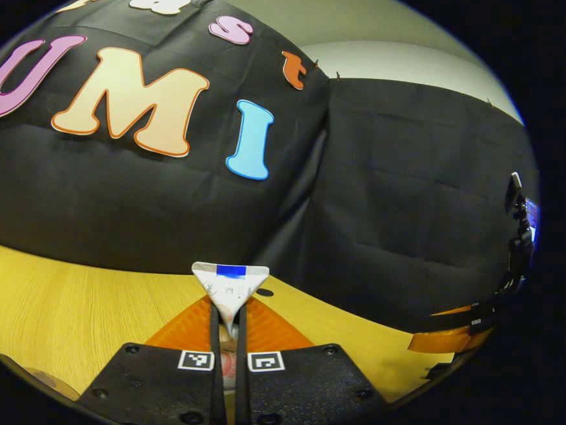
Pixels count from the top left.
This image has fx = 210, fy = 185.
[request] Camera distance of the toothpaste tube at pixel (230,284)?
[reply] The camera is 12.3 cm from the toothpaste tube at pixel (230,284).
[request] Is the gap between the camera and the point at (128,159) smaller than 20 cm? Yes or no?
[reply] No
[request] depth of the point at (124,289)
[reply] About 30.7 cm.
